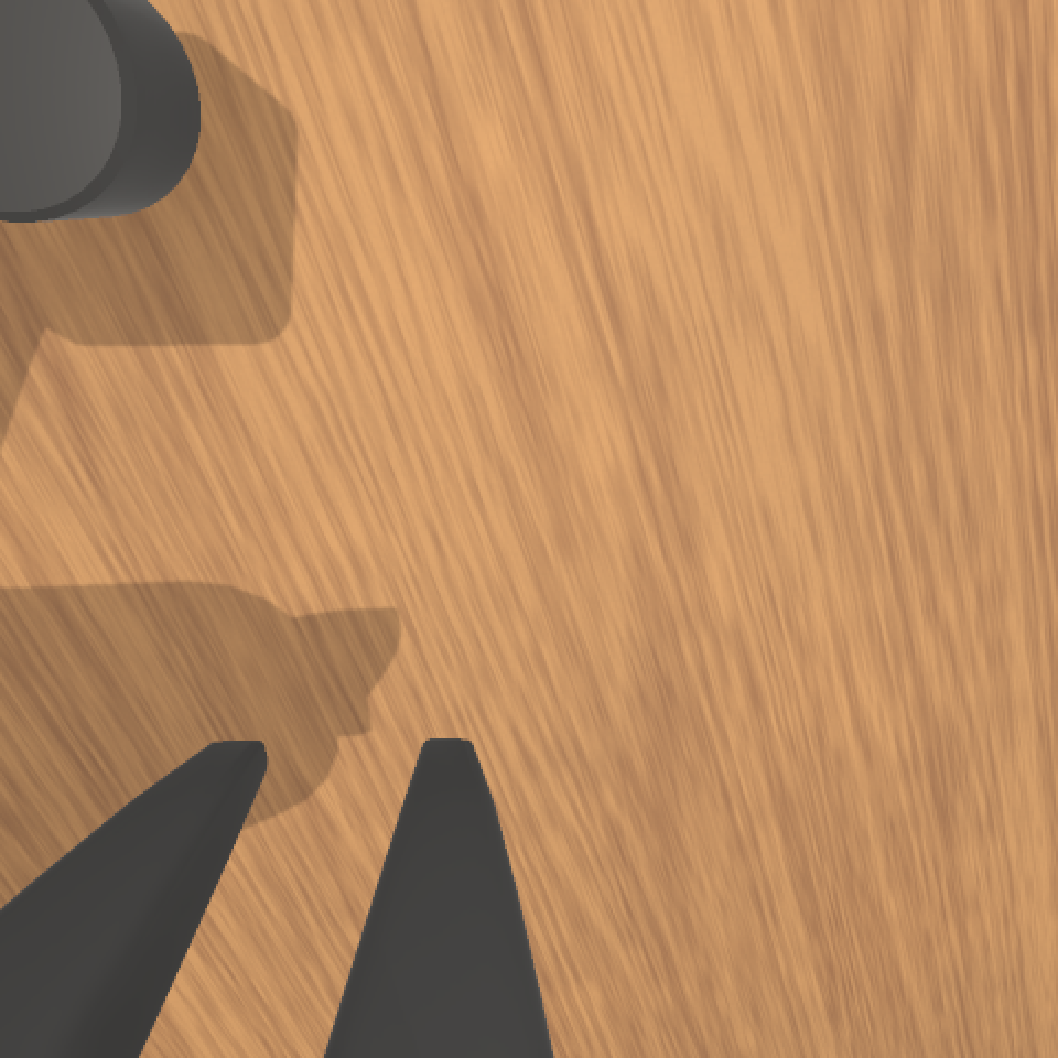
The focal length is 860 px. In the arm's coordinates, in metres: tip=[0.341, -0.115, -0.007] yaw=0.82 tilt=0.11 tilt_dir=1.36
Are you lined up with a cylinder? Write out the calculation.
Cylinder: pixel (42, 106)
Spot straight below the gripper: (389, 599)
Offset right in the picture: about -0.029 m
Offset up in the picture: about 0.075 m
Picture right, in the arm's axes = (cos(yaw), sin(yaw)) = (cos(0.82), sin(0.82)) = (0.682, 0.731)
Picture up, in the arm's axes = (-sin(yaw), cos(yaw)) = (-0.731, 0.682)
Move = offset right * picture right + offset up * picture up = -0.029 * (0.682, 0.731) + 0.075 * (-0.731, 0.682) = (-0.075, 0.030) m
Target = tip + move = (0.341, -0.115) + (-0.075, 0.030) = (0.266, -0.085) m
Distance to move = sqrt((-0.075)^2 + 0.030^2) = 0.081 m
Lined up (within 0.02 m)? 0.081 >= 0.02, so no
